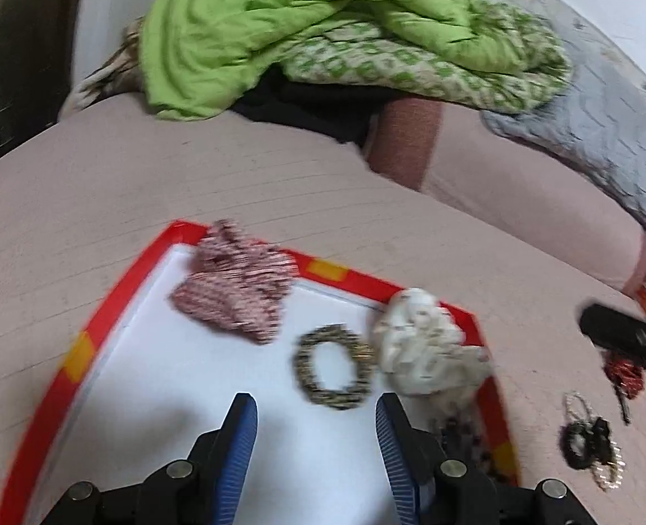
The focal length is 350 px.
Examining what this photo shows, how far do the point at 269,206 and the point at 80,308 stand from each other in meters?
0.226

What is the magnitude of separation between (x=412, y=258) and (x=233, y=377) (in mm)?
258

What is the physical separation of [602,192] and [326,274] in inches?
29.48

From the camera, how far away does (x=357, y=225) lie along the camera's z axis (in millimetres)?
405

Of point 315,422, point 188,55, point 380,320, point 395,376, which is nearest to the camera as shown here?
point 315,422

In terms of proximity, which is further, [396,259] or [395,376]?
[396,259]

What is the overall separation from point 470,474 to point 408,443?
2.0 centimetres

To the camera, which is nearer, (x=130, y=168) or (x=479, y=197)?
(x=130, y=168)

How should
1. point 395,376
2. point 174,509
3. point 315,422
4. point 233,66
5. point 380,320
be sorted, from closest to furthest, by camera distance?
point 174,509 < point 315,422 < point 395,376 < point 380,320 < point 233,66

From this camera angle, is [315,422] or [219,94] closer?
[315,422]

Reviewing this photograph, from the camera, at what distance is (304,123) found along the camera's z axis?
1.923 feet

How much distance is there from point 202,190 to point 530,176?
588 mm

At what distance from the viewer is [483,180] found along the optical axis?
1.931 ft

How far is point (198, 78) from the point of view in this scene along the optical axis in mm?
474

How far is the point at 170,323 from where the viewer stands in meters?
0.207

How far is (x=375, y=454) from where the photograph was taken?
177 mm

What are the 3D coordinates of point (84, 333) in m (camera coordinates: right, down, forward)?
(-0.129, 0.034, 0.152)

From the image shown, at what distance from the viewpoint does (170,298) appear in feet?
0.731

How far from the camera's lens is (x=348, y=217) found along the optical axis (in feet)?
1.349

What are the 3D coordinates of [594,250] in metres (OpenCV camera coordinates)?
(0.623, -0.055, 0.617)

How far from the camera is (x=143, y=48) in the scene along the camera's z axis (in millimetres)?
471

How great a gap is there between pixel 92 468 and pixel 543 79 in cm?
81.9

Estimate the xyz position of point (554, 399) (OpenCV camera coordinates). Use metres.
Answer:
(0.240, 0.129, 0.275)
